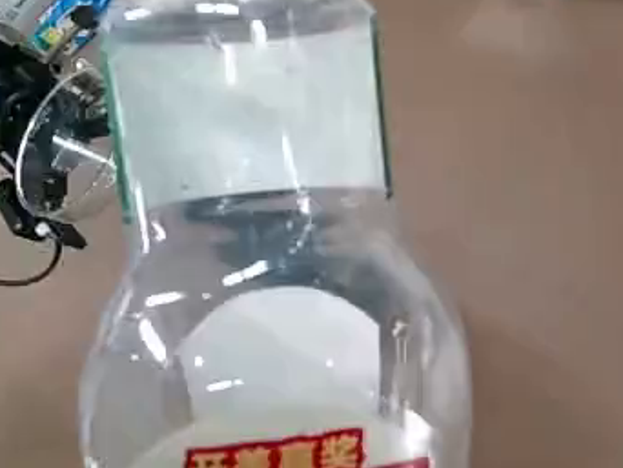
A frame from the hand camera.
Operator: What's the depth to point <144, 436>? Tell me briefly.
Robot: I'd estimate 9.5 cm.
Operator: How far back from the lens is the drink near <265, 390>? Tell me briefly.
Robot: I'd say 9.3 cm.
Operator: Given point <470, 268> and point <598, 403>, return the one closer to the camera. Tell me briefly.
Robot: point <598, 403>
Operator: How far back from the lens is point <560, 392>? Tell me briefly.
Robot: 59.5 cm.
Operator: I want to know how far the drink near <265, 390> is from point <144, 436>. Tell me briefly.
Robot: ~1.8 cm
